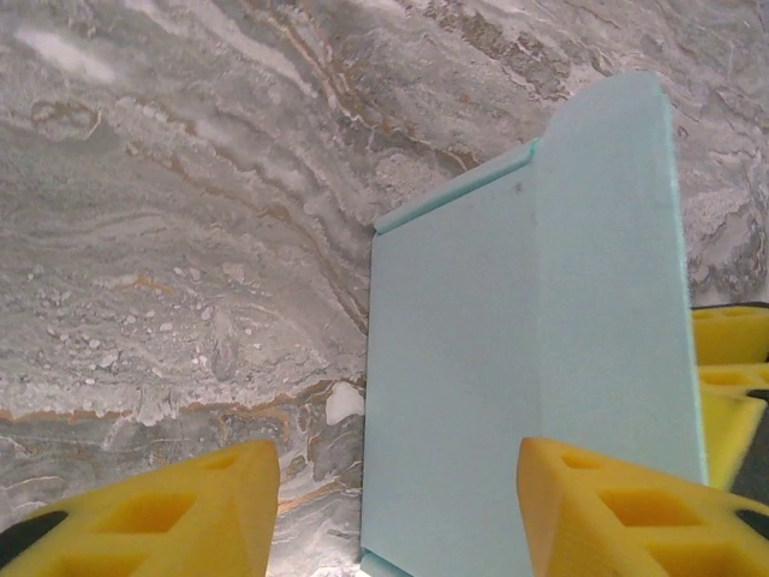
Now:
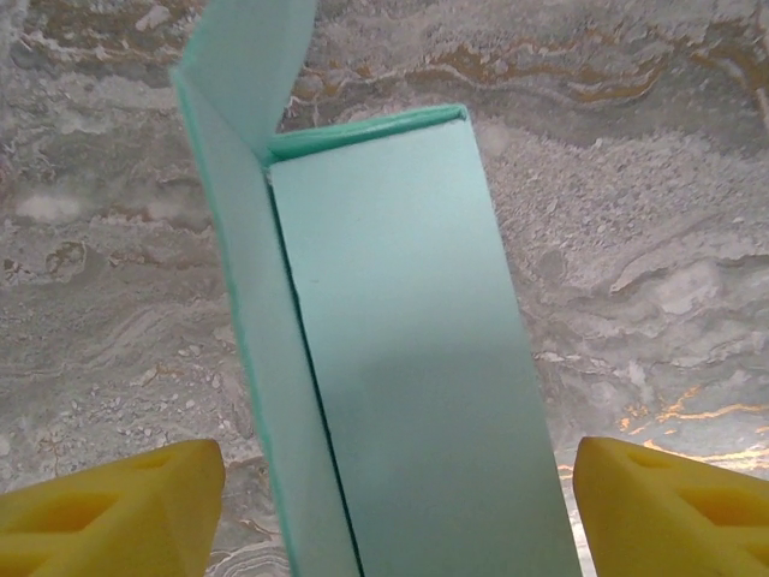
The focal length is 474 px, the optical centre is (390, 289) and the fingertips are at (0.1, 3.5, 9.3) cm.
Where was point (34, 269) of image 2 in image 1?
[9, 105]
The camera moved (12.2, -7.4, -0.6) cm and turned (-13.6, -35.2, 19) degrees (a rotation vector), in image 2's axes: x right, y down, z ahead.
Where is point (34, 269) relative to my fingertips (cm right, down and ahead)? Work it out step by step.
Same point in image 1: (9, 105)
Lens distortion: small
Without the rotation = (9, 105) rotated by (13.6, 35.2, -19) degrees = (298, 102)
Parallax in x = 298 - 34 = 264 px
Pixels from centre = 298 - 390 = -92 px
Depth = (focal length · move right - pixels from centre · move ahead) / parallax = (474 · 12.2 - (-92) · (-0.6)) / 264 = (5782.8 - 55.2) / 264 = 5727.6 / 264 = 21.7 cm
Right of the camera ≈ -16.6 cm
Down from the camera ≈ -0.9 cm
From the fingertips = (right, down, depth) - fingertips = (-16.6, -0.9, 21.7) - (0.1, 3.5, 9.3) = (-16.7, -4.4, 12.4) cm
Is that point where the fingertips would close? no
